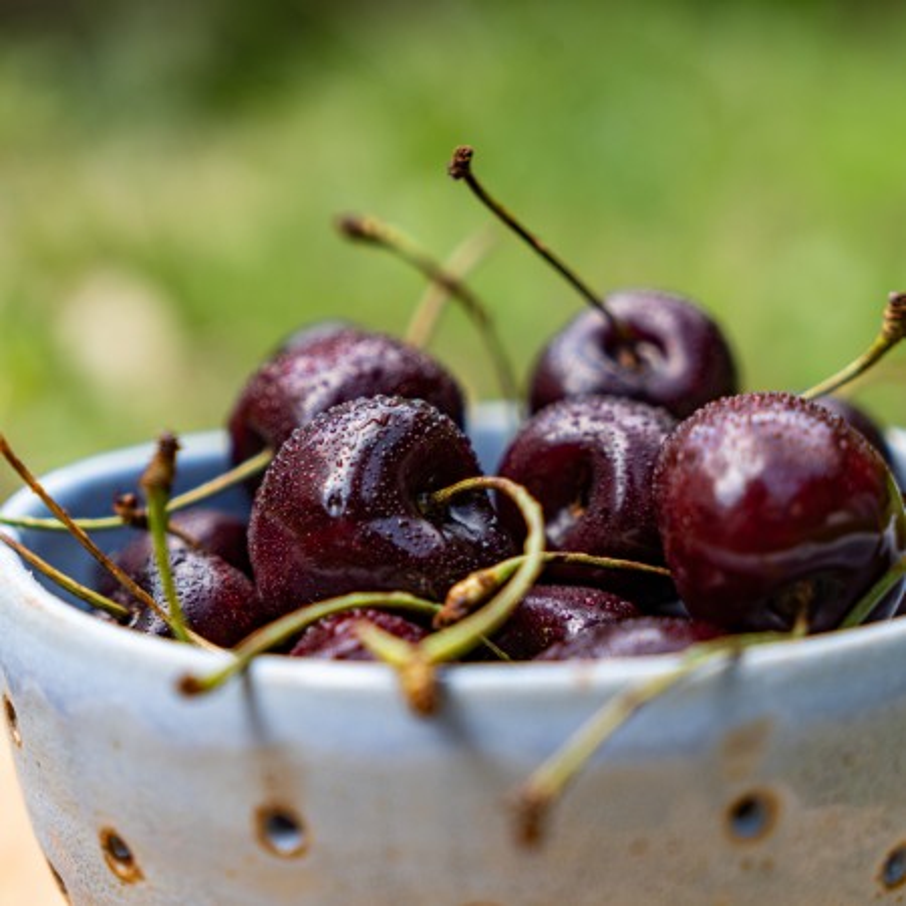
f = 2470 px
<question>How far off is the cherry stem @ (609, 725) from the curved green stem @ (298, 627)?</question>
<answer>3.7 cm</answer>
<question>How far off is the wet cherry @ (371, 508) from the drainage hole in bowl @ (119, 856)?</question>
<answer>4.4 cm</answer>
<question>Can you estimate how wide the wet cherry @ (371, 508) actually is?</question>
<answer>2.5 cm</answer>
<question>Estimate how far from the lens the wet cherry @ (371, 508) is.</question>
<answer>26.0 cm</answer>
